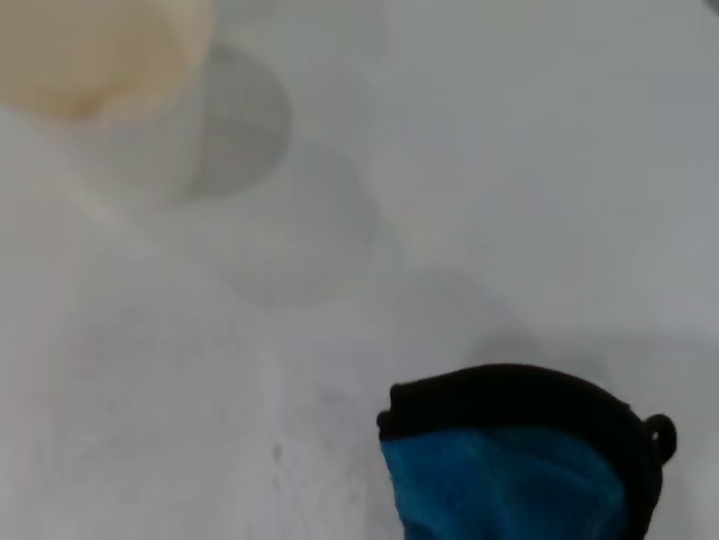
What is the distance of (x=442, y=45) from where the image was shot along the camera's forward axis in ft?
1.100

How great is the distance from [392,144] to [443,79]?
4.3 centimetres

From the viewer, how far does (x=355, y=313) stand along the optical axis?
29.9 cm

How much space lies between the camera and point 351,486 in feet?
0.926

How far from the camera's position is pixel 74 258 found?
0.301 metres

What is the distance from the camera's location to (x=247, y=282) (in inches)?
11.91

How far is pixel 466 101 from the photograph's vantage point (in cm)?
32.3

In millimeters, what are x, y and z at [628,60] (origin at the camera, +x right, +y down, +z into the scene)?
(133, -107, 349)

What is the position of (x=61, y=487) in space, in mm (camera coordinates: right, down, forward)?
(-122, 86, 275)

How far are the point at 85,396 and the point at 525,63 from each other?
10.00 inches

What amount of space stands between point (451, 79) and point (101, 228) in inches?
6.91

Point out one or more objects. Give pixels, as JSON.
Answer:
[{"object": "cup", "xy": [90, 57]}, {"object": "rag", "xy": [507, 477]}]

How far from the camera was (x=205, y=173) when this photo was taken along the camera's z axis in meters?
0.309

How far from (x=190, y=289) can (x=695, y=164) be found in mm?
246

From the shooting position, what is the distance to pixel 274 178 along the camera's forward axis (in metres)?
0.306
